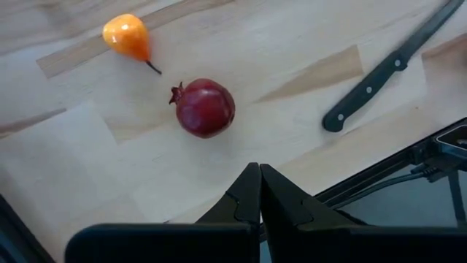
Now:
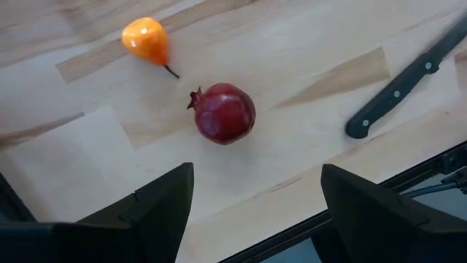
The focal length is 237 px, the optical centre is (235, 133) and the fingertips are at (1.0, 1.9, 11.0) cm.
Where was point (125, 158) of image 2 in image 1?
[109, 153]
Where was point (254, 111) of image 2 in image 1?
[233, 105]
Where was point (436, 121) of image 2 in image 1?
[407, 115]
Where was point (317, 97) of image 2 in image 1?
[295, 92]
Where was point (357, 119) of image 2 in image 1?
[332, 113]
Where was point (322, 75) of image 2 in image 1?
[300, 71]
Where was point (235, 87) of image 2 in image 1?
[215, 83]
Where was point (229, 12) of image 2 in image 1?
[210, 9]
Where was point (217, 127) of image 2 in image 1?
[198, 121]
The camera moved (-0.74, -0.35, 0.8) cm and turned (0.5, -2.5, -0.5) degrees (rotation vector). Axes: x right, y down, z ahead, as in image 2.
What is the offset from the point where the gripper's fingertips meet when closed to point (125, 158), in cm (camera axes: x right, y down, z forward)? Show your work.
Same point in image 1: (109, 153)
Lens distortion: small
Without the rotation = (109, 153) rotated by (-0.5, 2.5, 0.5) degrees = (122, 154)
Parallax in y = 154 − 158 = -4 px, too small to triangulate
Depth by eye ≈ 21.3 cm
Right of the camera = (x − centre x) × depth ÷ focal length = (125 − 235) × 21.3 ÷ 237 = -9.9 cm
Down from the camera = (y − centre y) × depth ÷ focal length = (158 − 133) × 21.3 ÷ 237 = 2.2 cm
Offset = (right, down, depth) − fingertips = (-9.9, 2.2, 21.3) − (1.0, 1.9, 11.0) = (-10.9, 0.3, 10.3) cm
Would the fingertips close on that exact spot? no
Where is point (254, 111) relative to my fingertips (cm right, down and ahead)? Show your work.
Same point in image 1: (233, 105)
Lens distortion: small
Without the rotation = (233, 105) rotated by (-0.5, 2.5, 0.5) degrees = (244, 107)
Parallax in x = 244 − 254 = -10 px
Pixels from centre = 244 − 235 = 9 px
Depth = (focal length × move right − pixels from centre × move ahead) ÷ parallax = (237 × (-0.74) − 9 × 0.8) ÷ (-10) = (-175.38 − 7.2) ÷ (-10) = -182.58 ÷ (-10) = 18.3 cm
Right of the camera = (x − centre x) × depth ÷ focal length = (254 − 235) × 18.3 ÷ 237 = 1.5 cm
Down from the camera = (y − centre y) × depth ÷ focal length = (111 − 133) × 18.3 ÷ 237 = -1.7 cm
Offset = (right, down, depth) − fingertips = (1.5, -1.7, 18.3) − (1.0, 1.9, 11.0) = (0.5, -3.6, 7.3) cm
Would the fingertips close on that exact spot? no
